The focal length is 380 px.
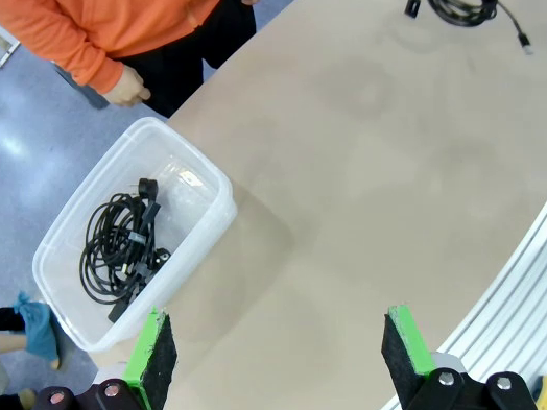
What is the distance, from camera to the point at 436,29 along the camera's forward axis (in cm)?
61.1

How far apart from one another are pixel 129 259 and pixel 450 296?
1.539ft

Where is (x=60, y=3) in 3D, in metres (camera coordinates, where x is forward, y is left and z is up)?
(0.516, 0.368, 0.351)

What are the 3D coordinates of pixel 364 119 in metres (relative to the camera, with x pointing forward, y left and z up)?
(0.594, -0.148, 0.140)

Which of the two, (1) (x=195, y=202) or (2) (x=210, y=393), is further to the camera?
(1) (x=195, y=202)

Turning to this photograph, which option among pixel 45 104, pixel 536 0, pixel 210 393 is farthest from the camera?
pixel 45 104

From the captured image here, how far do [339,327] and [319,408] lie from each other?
0.413 ft

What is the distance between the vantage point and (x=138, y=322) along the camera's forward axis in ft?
1.800

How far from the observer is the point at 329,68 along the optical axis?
63.5 cm

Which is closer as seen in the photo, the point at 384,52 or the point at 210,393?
the point at 210,393

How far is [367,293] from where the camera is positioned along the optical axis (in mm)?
522

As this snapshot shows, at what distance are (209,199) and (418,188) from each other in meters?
0.332

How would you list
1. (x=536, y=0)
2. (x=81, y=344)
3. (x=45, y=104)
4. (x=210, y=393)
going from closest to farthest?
1. (x=81, y=344)
2. (x=210, y=393)
3. (x=536, y=0)
4. (x=45, y=104)

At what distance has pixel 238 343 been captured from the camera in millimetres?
544

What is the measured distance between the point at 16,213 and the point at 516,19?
242.5 cm

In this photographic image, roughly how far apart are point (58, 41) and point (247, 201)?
0.439m

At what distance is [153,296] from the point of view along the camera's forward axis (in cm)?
49.5

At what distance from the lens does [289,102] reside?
63.3cm

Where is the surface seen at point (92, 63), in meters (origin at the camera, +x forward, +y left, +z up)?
(0.598, 0.326, 0.258)

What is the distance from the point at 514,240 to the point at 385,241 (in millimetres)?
204

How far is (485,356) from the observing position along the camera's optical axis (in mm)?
572

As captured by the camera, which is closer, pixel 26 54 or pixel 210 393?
pixel 210 393

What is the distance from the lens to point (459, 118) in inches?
21.97
